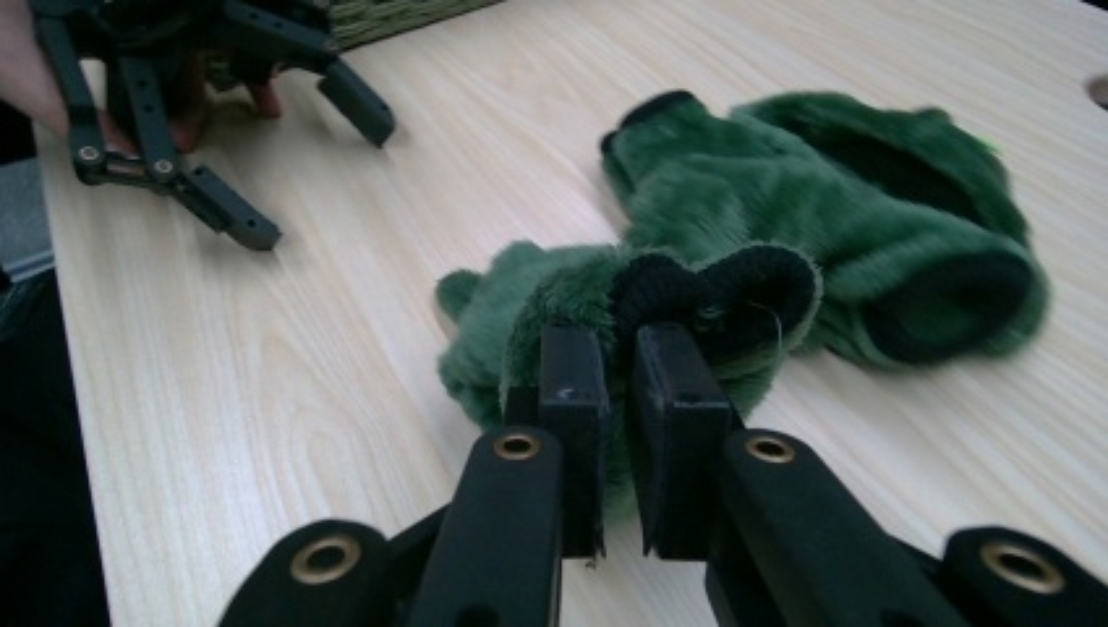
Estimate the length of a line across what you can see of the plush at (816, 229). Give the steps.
Real size: about 14.6 cm
Endpoints: (632, 227), (1026, 233)
Size in pixels = sqrt((1026 - 632)^2 + (233 - 227)^2) = 394 px
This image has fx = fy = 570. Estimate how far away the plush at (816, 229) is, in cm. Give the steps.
Depth = focal length * real size / size in pixels = 570 * 14.6 / 394 = 21.1 cm
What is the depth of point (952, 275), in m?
0.181
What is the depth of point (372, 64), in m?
0.344
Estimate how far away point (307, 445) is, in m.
0.200
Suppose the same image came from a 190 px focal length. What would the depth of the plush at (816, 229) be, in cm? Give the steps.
Depth = focal length * real size / size in pixels = 190 * 14.6 / 394 = 7.0 cm
